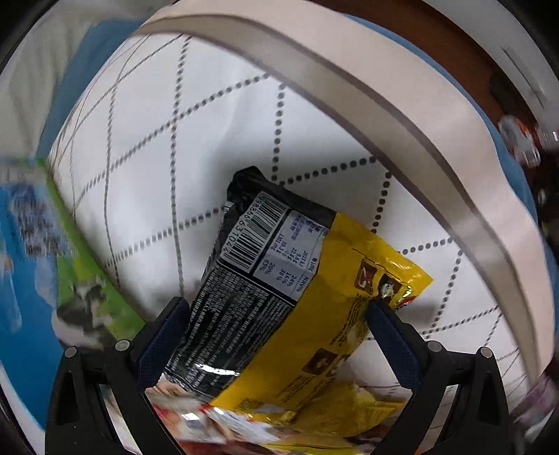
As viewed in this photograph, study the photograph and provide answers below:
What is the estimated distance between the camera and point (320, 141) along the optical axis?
10.5cm

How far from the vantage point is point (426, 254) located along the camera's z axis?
10.3 cm

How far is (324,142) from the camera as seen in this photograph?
10.5 cm

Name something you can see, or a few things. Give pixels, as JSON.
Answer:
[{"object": "crinkly yellow-and-black foil snack bag", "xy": [296, 301]}, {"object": "white quilt", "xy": [181, 119]}]

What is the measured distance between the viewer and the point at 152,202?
150mm

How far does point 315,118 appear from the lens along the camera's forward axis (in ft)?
0.336

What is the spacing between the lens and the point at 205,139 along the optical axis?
0.415ft

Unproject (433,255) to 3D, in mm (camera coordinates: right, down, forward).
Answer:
(89, 11, 101)

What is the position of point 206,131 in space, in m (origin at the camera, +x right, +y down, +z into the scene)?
(-0.045, -0.068, 0.124)

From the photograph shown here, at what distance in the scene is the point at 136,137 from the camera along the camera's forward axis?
0.446ft

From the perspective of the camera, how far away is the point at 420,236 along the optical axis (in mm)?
102
